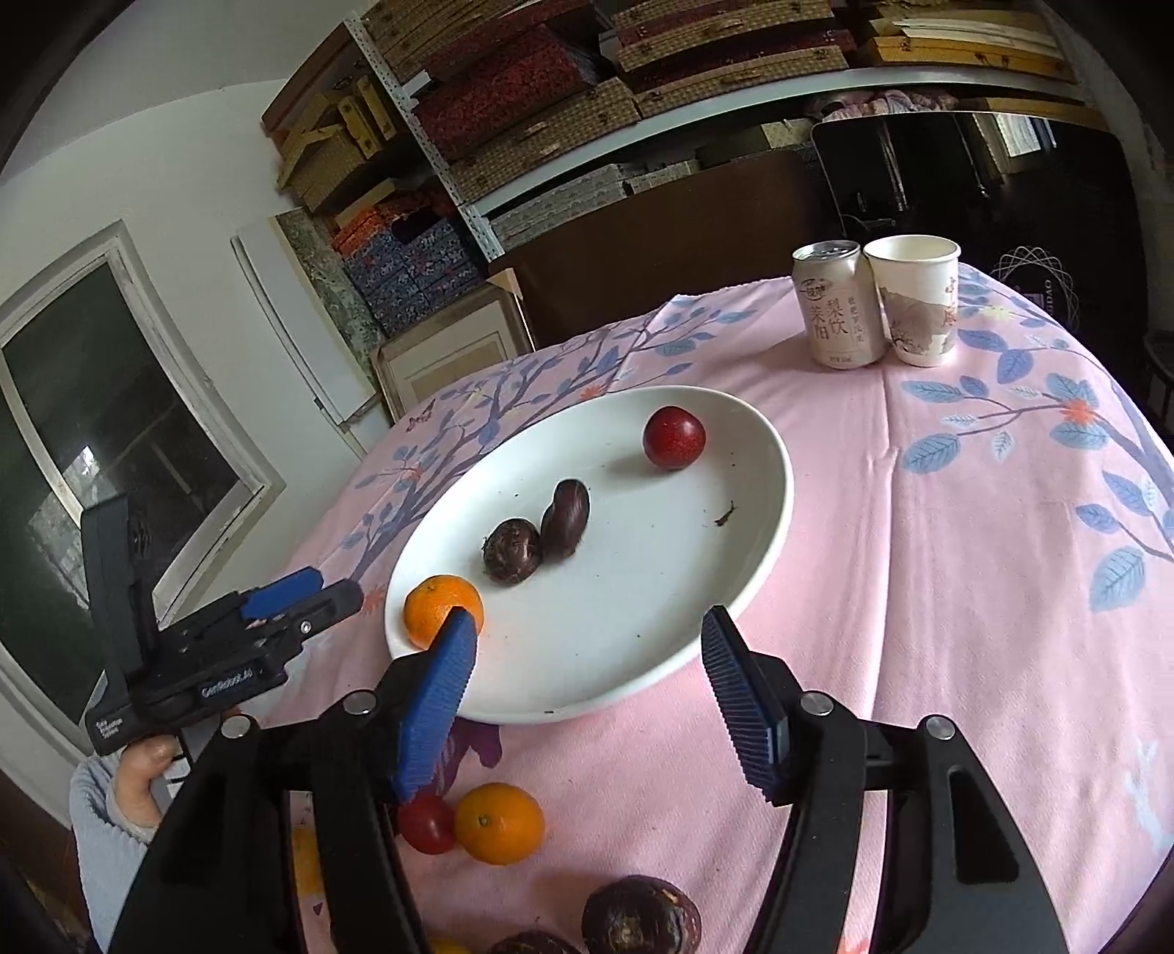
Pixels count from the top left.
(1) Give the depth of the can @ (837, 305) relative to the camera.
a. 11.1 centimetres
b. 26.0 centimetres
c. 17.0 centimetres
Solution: b. 26.0 centimetres
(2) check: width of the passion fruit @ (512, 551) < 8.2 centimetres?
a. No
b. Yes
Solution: b. Yes
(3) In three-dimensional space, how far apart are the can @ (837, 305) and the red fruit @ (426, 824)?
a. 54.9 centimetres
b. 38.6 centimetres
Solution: b. 38.6 centimetres
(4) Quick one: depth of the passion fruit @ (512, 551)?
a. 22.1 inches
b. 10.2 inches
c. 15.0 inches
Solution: b. 10.2 inches
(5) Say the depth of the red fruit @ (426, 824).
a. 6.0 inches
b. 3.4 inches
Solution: a. 6.0 inches
